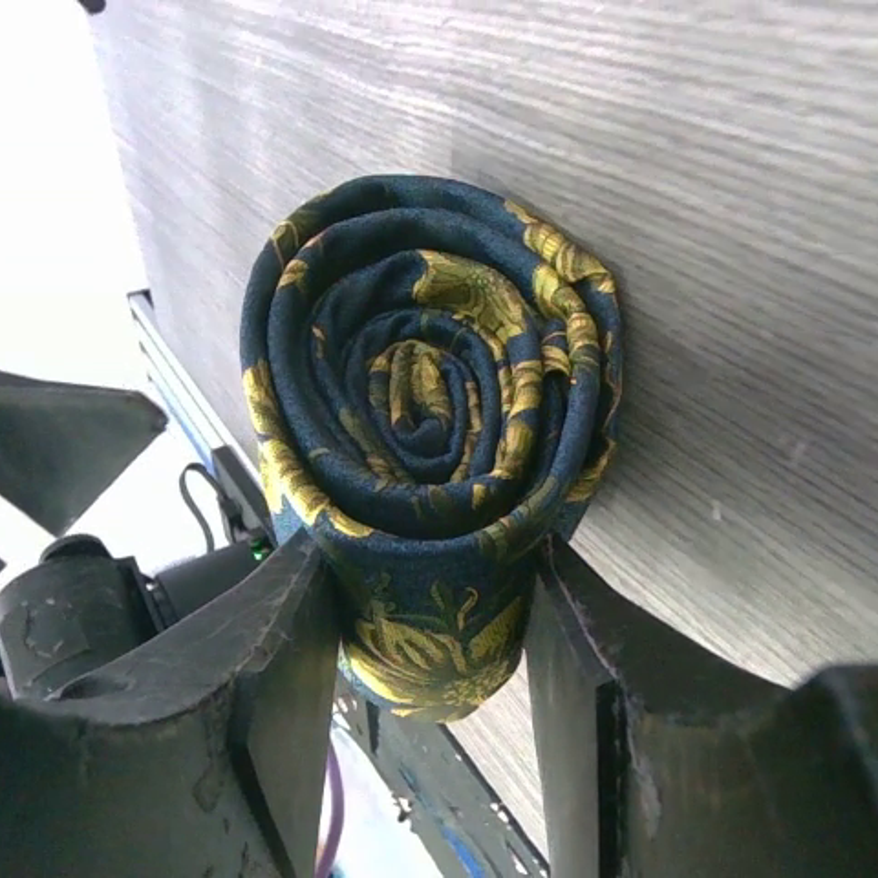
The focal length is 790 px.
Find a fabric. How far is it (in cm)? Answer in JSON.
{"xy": [428, 346], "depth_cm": 14.0}
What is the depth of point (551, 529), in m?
0.131
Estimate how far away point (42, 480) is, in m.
0.249
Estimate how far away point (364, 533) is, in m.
0.114
